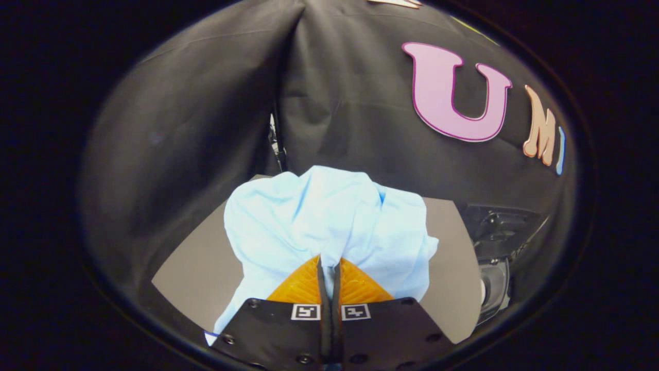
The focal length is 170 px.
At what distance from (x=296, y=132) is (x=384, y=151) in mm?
236

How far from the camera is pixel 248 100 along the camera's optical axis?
0.24 m

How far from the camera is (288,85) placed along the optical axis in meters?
0.31

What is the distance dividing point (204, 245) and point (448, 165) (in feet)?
1.84

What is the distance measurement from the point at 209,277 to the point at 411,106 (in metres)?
0.51

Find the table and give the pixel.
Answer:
(191, 267)

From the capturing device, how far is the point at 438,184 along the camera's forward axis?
16.84 inches

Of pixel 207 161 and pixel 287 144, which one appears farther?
pixel 287 144

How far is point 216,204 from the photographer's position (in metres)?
0.27

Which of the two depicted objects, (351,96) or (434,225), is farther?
(351,96)

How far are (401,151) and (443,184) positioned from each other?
0.18m

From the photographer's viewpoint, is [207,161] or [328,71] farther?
[328,71]

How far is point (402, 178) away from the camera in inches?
17.82

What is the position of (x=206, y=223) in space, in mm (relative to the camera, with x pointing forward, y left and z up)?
(201, 194, -54)

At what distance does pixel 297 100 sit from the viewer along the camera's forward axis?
338mm

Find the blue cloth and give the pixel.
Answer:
[325, 226]

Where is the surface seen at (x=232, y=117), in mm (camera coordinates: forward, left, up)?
(235, 181, 156)

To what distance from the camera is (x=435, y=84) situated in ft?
0.82

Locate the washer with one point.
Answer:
(497, 257)

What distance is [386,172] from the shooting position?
456 mm
